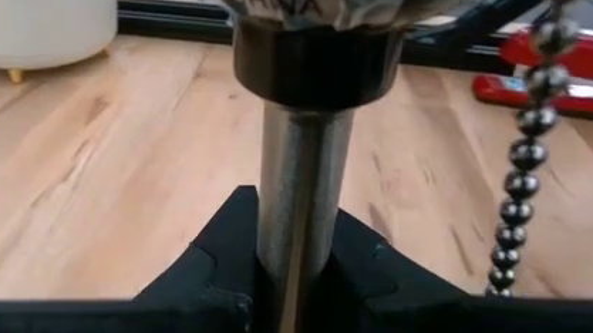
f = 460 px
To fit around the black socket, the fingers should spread 1 cm.
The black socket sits 6 cm from the camera.
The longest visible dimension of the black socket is 2 cm.
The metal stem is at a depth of 6 cm.
